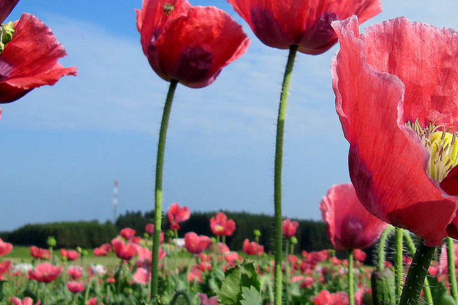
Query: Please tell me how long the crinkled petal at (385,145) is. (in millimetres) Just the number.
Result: 80
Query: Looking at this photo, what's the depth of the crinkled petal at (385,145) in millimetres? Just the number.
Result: 226
